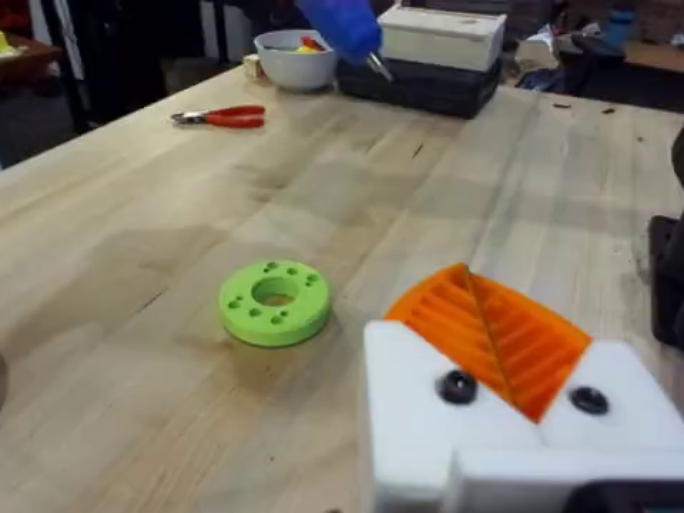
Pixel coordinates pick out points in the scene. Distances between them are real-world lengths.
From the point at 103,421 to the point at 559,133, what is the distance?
691 millimetres

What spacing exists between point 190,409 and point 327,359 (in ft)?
0.33

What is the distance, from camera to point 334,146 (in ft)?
2.28

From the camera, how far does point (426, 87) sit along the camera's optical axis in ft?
2.58

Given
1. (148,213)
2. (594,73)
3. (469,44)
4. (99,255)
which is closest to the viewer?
(99,255)

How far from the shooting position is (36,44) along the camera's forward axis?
1.46m

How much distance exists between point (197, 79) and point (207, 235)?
6.885ft

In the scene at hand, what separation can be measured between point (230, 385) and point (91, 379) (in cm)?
9.7

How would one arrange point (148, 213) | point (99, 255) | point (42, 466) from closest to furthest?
point (42, 466), point (99, 255), point (148, 213)

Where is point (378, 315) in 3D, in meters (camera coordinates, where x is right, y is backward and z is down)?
(0.030, -0.424, 0.048)

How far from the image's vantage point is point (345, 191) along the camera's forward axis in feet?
1.94

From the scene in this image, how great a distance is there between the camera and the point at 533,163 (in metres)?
0.67

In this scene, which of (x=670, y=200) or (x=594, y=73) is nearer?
(x=670, y=200)

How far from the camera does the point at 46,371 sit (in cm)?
36.6

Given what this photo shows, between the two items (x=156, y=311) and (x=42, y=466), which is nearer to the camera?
(x=42, y=466)

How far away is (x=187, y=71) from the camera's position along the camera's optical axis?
237.9cm

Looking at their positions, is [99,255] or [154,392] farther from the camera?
[99,255]

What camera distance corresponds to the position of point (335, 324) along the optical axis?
1.360 feet

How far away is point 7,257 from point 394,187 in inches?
15.66

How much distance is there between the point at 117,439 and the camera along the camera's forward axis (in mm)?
323

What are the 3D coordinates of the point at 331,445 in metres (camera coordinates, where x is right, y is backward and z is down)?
(-0.007, -0.324, 0.118)

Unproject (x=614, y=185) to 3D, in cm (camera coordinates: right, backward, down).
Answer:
(32.7, -62.5, -8.5)

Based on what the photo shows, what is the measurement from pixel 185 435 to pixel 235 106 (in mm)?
594
